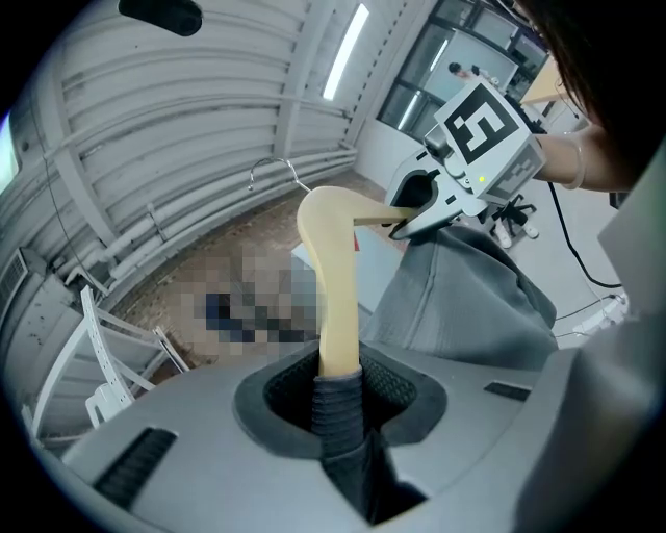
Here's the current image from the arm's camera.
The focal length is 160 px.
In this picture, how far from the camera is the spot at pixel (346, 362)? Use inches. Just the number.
3.1
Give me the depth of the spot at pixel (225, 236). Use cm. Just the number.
132.1
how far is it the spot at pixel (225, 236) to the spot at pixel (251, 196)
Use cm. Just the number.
51.2
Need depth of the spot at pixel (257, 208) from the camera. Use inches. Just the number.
66.0
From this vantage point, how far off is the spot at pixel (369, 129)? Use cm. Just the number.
263.7
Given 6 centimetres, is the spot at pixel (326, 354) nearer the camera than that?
no
